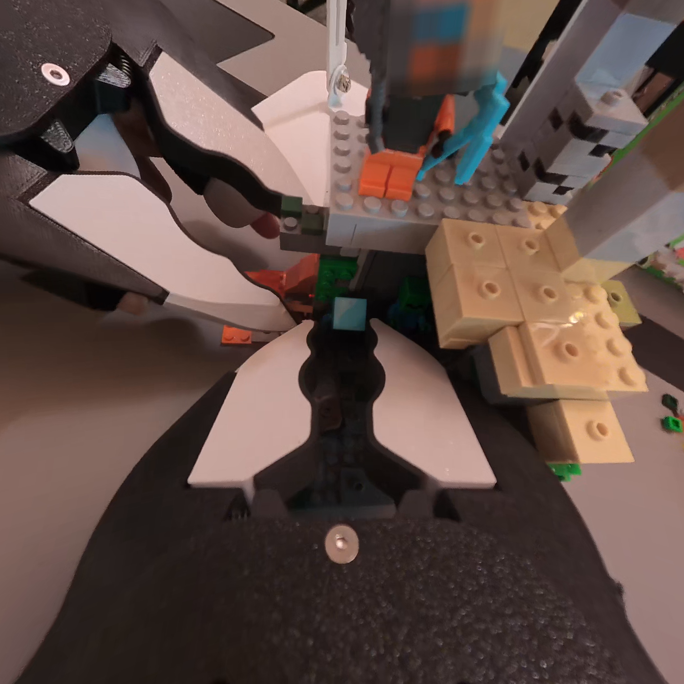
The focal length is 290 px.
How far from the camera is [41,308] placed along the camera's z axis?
5.99 inches

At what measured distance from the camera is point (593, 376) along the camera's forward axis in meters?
0.07

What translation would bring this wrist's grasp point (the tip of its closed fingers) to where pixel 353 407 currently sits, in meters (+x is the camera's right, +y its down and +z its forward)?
(0.005, 0.038, -0.013)

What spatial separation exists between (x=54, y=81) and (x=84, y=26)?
0.02 meters

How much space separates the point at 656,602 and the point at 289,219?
24.7cm

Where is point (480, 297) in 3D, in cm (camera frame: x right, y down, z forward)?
(3.4, -1.1, 7.1)

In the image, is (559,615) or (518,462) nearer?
(559,615)

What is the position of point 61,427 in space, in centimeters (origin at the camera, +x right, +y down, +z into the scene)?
(-12.9, 3.9, 13.2)

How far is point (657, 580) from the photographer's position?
0.14 m

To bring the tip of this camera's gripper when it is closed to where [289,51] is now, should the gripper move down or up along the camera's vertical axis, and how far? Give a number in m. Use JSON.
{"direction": "up", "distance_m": 0.286}

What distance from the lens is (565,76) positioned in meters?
0.07

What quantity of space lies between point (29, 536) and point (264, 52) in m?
0.40

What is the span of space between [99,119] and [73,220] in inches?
1.97

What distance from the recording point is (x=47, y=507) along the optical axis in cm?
12.0

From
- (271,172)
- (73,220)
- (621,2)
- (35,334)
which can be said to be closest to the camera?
(621,2)

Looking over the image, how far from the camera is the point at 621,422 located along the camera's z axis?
17.8 centimetres

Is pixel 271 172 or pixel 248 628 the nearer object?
pixel 248 628

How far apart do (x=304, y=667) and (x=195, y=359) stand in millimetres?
142

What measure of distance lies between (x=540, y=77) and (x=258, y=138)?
100 millimetres

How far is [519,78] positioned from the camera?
158.2 centimetres

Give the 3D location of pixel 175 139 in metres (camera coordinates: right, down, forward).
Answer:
(-0.060, -0.073, 0.104)

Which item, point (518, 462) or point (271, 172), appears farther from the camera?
point (271, 172)

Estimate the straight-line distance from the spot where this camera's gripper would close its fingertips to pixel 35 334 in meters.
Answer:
0.16

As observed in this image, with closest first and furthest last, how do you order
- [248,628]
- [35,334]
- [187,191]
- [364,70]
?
[248,628]
[35,334]
[187,191]
[364,70]

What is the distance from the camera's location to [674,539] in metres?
0.15

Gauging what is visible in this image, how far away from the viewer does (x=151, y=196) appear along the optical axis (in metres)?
0.10

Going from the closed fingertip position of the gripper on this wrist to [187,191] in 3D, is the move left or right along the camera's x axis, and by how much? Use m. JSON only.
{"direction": "left", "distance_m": 0.107}
